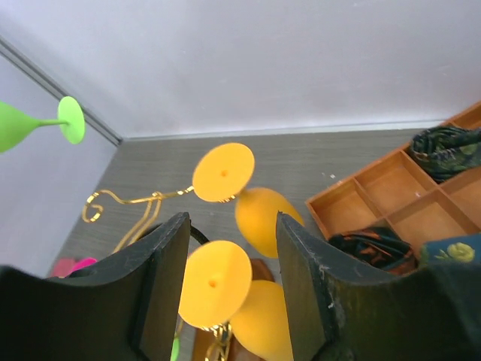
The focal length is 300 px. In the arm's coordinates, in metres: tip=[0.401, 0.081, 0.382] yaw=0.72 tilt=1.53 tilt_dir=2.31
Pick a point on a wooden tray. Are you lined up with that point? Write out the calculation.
Wooden tray: at (391, 193)
Where the gripper would land if lowered straight down: (345, 339)
Error right in the picture ≈ 0.121 m
Error up in the picture ≈ 0.203 m
Picture right, in the arm's axes = (cos(yaw), sin(yaw)) = (cos(0.72), sin(0.72)) = (0.752, 0.659)
Picture up, in the arm's axes = (-sin(yaw), cos(yaw)) = (-0.659, 0.752)
Move = error right × picture right + error up × picture up = 0.121 × (0.752, 0.659) + 0.203 × (-0.659, 0.752) = (-0.043, 0.232) m
Target = tip + move = (0.401, 0.081) + (-0.043, 0.232) = (0.358, 0.313) m
Length of the move = √((-0.043)² + 0.232²) = 0.236 m
Lined up (within 0.02 m)? 0.236 ≥ 0.02, so no
